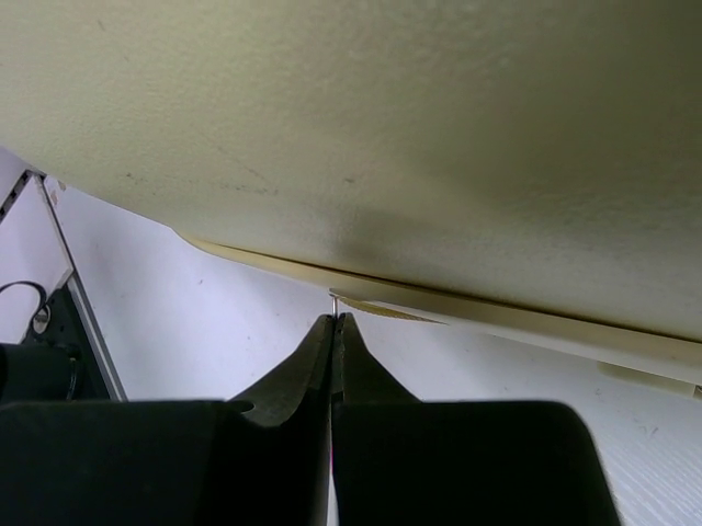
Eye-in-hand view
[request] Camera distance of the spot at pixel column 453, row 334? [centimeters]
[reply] about 22.5 centimeters
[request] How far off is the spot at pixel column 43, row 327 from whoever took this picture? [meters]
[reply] about 0.426 meters
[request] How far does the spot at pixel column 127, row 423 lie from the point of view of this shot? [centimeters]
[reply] about 3.3 centimeters
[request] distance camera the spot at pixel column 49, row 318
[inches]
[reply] about 16.7 inches
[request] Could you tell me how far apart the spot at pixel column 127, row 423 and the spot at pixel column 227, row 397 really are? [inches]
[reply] about 11.0 inches
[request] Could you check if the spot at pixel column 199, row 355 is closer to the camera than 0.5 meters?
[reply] yes
